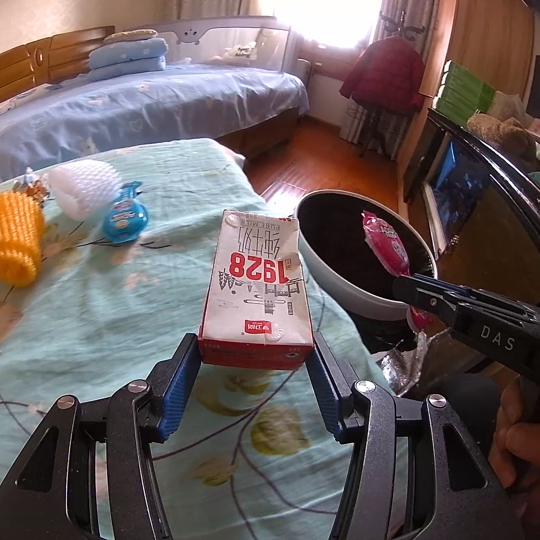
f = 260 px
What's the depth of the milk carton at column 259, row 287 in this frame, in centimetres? approx. 12.0 centimetres
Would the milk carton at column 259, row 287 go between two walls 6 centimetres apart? yes
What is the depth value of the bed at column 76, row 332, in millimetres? approx. 144 millimetres
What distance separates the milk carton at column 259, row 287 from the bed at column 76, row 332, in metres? approx. 0.131 metres
